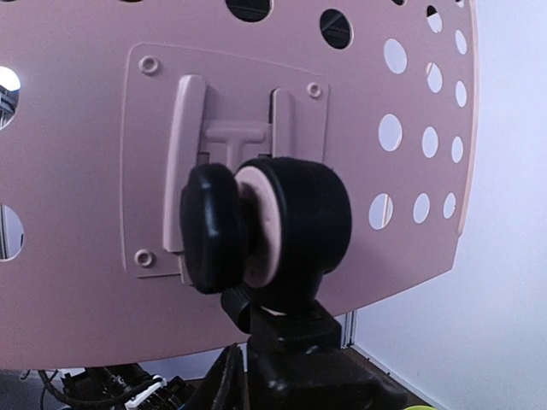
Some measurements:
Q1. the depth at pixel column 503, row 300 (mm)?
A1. 423 millimetres

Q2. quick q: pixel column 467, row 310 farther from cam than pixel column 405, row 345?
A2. nope

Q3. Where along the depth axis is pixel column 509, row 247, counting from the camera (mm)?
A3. 424 millimetres

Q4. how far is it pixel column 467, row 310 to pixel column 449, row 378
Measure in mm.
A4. 178 millimetres

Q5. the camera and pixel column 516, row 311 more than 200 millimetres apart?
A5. yep

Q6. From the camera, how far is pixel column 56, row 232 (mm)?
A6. 80 millimetres

